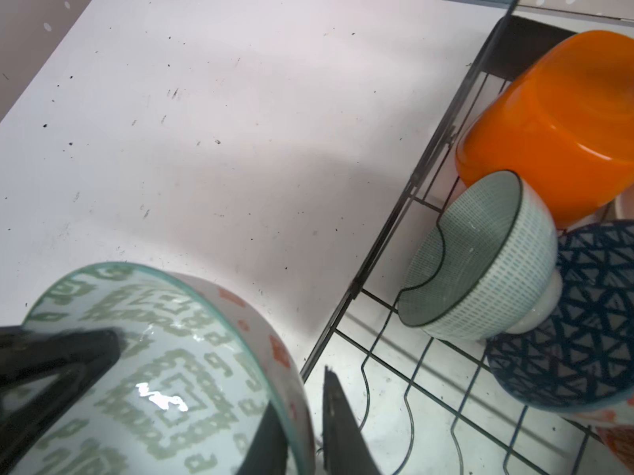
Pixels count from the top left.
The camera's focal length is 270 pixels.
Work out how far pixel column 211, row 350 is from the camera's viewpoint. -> 118 mm
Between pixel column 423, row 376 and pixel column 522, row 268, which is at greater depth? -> Pixel column 423, row 376
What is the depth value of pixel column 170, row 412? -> 122 mm
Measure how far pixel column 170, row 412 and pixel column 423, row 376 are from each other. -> 185 mm
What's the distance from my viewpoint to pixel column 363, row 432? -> 215 mm
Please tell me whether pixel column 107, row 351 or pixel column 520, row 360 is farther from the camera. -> Pixel column 520, row 360
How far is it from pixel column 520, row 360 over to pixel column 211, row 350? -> 207 mm
